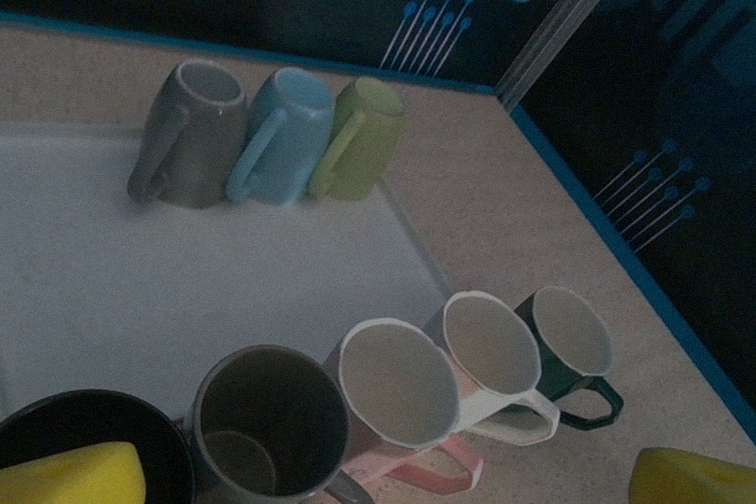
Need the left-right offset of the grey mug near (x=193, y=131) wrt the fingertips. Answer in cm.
14.5 centimetres to the left
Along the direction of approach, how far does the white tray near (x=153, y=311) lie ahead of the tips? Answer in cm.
about 25.4 centimetres
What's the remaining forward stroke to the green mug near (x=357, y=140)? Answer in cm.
about 42.6 centimetres
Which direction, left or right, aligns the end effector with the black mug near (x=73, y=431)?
left
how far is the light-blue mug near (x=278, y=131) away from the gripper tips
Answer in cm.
about 38.3 centimetres
